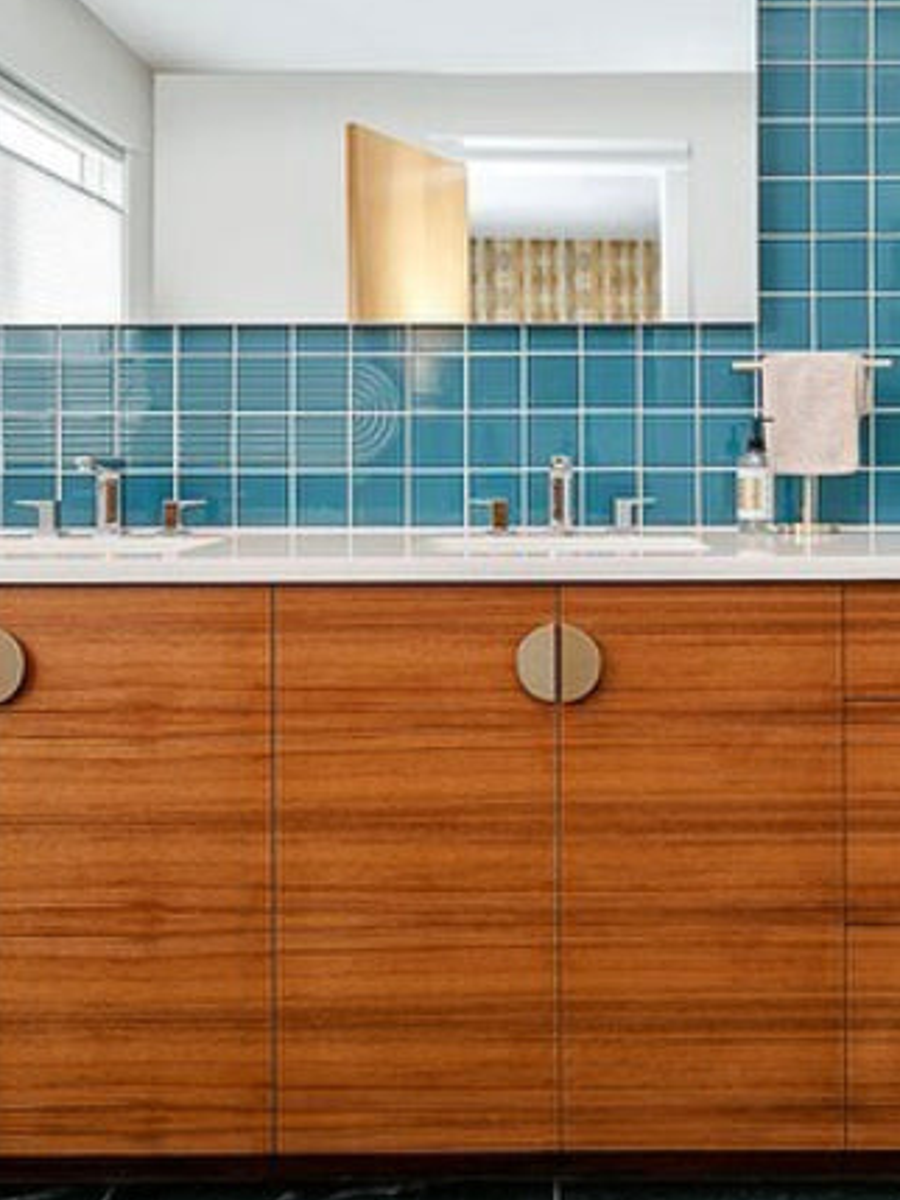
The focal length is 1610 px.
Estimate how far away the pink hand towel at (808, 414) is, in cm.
252.7
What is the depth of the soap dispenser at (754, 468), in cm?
260.0
